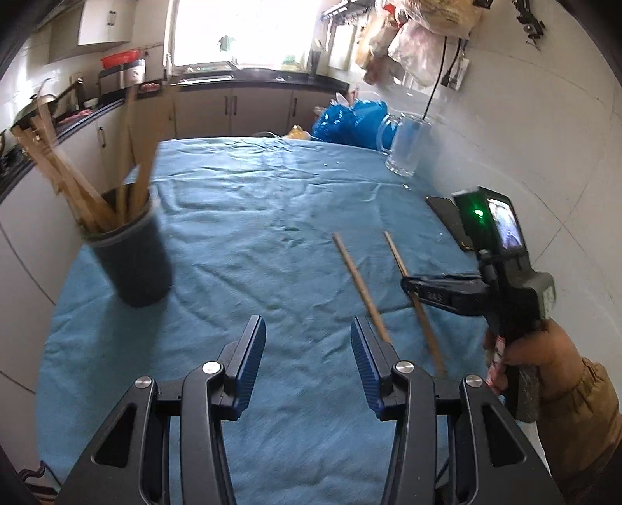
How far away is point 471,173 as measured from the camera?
19.82 inches

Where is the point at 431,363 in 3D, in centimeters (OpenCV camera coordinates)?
(13.0, 10.9, 21.1)

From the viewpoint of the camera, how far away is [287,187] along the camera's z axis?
1.277ft

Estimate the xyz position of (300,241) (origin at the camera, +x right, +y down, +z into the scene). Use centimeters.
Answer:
(-1.0, -2.3, 30.3)

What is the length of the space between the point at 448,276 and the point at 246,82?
1431 mm

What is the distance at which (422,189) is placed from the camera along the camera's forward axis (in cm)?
49.7

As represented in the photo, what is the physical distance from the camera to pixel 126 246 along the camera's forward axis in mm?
148

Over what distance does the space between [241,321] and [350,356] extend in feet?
0.353

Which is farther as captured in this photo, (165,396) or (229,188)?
(229,188)

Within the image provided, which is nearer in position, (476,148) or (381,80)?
(476,148)

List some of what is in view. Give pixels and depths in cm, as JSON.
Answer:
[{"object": "dark cup", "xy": [132, 264], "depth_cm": 16.2}, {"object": "blue bag", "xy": [350, 121], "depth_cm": 72.3}, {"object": "loose chopstick", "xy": [362, 288], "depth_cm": 26.5}]

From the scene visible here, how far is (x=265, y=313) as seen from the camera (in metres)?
0.225

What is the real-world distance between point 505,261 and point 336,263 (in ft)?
0.635

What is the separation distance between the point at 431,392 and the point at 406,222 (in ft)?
1.185

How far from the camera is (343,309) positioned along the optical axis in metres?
0.244

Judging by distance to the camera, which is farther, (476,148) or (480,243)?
(476,148)

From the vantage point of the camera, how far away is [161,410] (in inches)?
2.42

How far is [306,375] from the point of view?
0.620 ft
